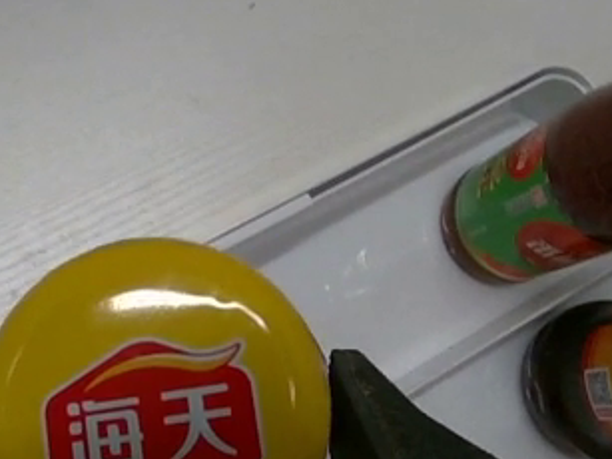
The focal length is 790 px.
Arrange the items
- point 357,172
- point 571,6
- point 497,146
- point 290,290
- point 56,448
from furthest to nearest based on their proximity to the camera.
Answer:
1. point 571,6
2. point 497,146
3. point 290,290
4. point 357,172
5. point 56,448

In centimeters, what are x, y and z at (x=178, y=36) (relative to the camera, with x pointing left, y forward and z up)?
(5.5, 33.9, 8.3)

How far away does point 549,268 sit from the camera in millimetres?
300

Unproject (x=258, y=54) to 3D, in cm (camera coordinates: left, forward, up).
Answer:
(2.1, 34.6, 7.6)

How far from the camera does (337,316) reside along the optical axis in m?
0.321

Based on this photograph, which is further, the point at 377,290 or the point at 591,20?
the point at 591,20

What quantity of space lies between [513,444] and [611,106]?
15.0cm

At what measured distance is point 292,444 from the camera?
91mm

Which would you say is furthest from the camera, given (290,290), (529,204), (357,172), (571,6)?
(571,6)

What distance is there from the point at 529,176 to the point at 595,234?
0.029 metres

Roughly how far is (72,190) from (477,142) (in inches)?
6.90

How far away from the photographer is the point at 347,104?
35.1cm

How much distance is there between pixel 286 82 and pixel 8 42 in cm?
11.8

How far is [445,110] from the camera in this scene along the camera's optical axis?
14.23 inches

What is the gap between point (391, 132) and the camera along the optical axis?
353 mm

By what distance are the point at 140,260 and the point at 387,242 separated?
24.7cm

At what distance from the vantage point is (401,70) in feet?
1.184

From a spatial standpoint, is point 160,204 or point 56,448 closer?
point 56,448

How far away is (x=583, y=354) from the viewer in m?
0.292

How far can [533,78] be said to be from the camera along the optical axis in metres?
0.326

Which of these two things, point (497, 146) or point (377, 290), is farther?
point (497, 146)

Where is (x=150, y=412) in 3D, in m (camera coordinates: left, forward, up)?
(0.017, 0.086, -0.021)

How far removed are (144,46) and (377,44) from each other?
104mm
